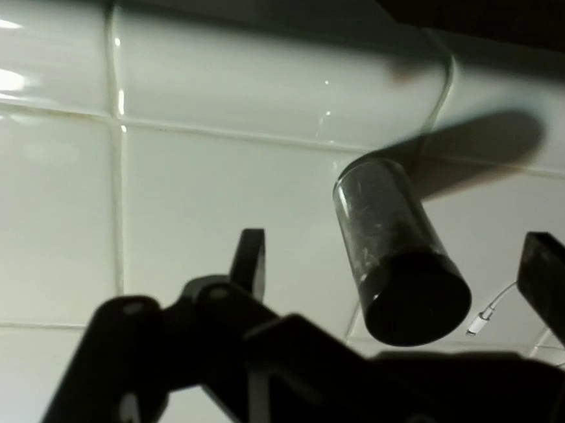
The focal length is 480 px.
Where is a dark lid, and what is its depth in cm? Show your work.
Position in the image: (419, 303)
Endpoints: (362, 309), (468, 286)
Apparent size = √((468 − 362)² + (309 − 286)²) = 108 px
Real size ≈ 4.3 cm
Distance from the camera = focal length × real size ÷ apparent size = 480 × 4.3 ÷ 108 = 19.1 cm
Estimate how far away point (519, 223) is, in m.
0.296
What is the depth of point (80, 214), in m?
0.259
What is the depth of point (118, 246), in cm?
27.5
